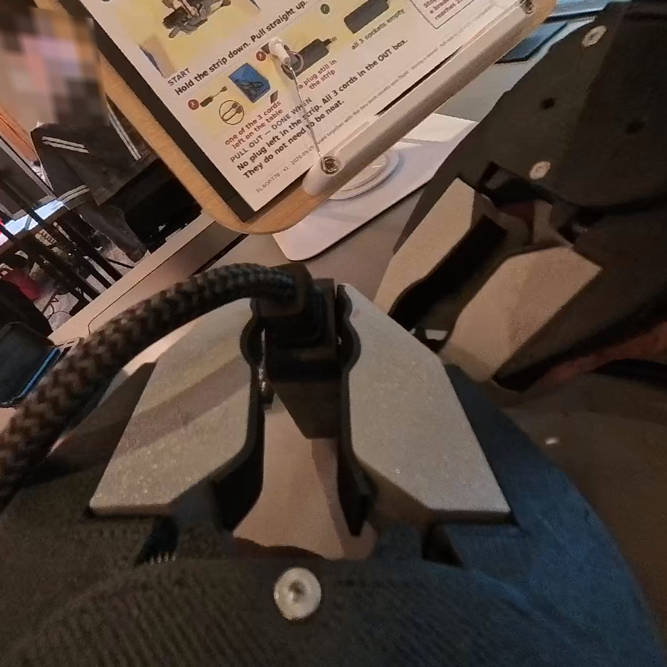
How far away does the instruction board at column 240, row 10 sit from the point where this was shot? Along the camera's viewing axis, the instruction board at column 240, row 10 is 9.7 in out.
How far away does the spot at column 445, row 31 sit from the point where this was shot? Along the camera's viewing axis, the spot at column 445, row 31 is 11.0 in out.
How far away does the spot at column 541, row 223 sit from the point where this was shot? Along the camera's viewing axis, the spot at column 541, row 223 is 5.7 in out.
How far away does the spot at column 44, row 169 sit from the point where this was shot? Along the camera's viewing axis, the spot at column 44, row 169 is 55.7 in out.
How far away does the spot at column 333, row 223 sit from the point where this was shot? Along the camera's viewing axis, the spot at column 333, row 223 is 15.0 in out.
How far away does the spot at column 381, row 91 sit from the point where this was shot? Along the camera's viewing axis, the spot at column 381, row 91 is 10.5 in out.
